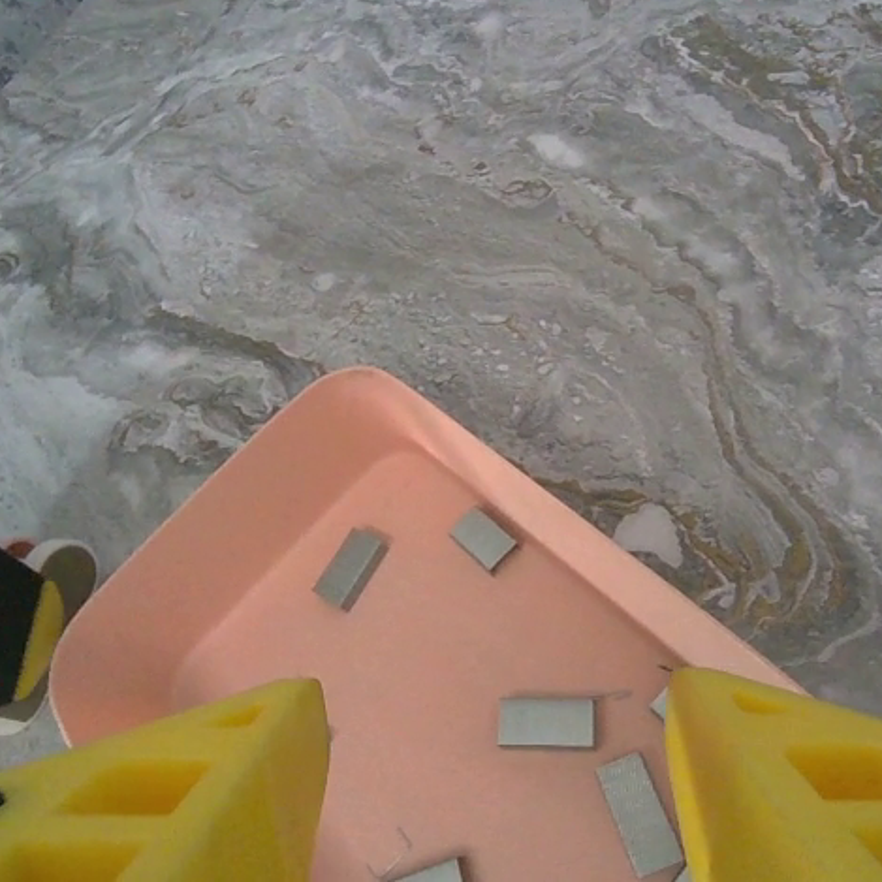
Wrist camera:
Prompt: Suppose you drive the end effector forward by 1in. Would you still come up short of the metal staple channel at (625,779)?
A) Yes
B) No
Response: A) Yes

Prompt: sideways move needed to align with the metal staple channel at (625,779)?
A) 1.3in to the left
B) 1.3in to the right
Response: B) 1.3in to the right

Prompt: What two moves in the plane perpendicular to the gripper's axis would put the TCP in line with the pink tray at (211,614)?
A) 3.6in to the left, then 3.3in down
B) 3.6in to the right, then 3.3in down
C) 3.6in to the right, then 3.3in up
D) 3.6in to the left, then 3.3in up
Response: A) 3.6in to the left, then 3.3in down

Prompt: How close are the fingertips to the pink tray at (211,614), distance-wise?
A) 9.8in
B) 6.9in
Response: B) 6.9in

